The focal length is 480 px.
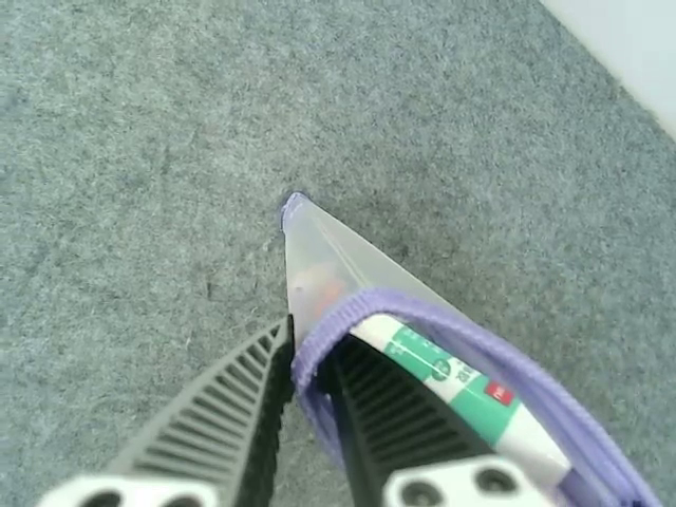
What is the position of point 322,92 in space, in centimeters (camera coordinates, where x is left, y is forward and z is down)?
(0.4, 25.6, -8.4)

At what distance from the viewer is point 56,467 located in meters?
0.248

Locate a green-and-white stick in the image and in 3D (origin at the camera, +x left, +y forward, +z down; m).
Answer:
(444, 372), at (-0.028, 0.120, 0.030)

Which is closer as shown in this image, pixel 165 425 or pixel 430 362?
pixel 165 425

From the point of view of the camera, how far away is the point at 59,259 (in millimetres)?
235

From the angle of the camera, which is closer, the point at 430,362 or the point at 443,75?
the point at 430,362

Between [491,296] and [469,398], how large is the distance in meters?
0.197

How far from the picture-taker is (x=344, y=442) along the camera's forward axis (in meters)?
0.100

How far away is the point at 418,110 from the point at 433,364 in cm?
18.6

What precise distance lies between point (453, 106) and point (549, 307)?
0.146 m

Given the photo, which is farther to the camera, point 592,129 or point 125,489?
point 592,129

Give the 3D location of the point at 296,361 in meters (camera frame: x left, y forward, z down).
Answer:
(0.008, 0.119, 0.028)

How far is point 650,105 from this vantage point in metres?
0.306

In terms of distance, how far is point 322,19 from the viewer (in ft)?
0.825

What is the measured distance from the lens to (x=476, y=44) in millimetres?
273

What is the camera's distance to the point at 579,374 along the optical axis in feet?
1.085

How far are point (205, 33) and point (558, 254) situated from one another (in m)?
0.245

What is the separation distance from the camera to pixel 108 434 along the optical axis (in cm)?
25.4
